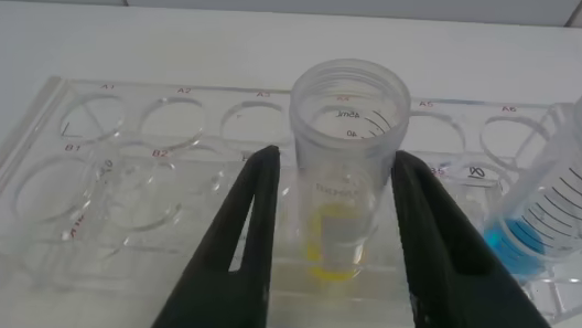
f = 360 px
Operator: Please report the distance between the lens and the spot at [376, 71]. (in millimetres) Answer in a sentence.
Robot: The estimated depth of the spot at [376, 71] from the camera is 108 mm.
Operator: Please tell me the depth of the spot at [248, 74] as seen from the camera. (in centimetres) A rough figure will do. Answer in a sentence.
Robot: Along the camera's viewing axis, the spot at [248, 74] is 29 cm out.
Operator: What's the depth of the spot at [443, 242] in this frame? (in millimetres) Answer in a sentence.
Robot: The spot at [443, 242] is at a depth of 84 mm.
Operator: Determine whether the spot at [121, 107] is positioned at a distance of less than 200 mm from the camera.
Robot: No.
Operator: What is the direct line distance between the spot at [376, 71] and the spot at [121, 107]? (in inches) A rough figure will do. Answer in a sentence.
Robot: A straight line from the spot at [376, 71] to the spot at [121, 107] would be 8 in long.
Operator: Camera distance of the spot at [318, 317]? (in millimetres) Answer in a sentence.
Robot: Measured from the camera, the spot at [318, 317] is 173 mm away.
